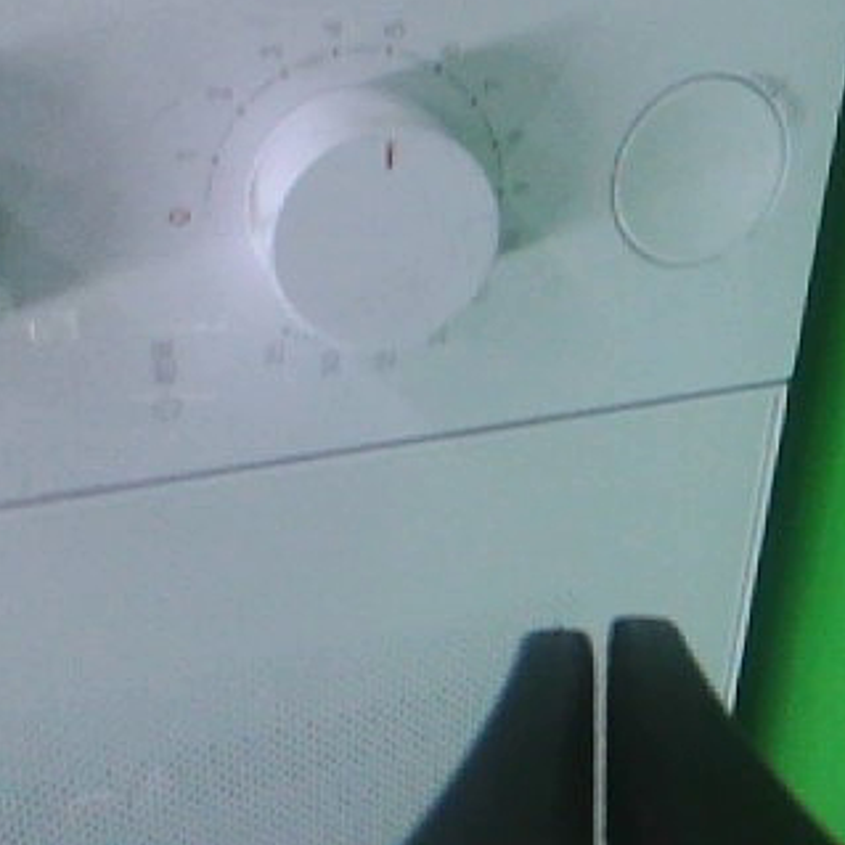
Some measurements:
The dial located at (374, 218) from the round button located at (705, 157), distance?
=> 66 millimeters
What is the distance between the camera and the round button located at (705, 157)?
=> 235 millimeters
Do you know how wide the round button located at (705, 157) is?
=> 35 millimeters
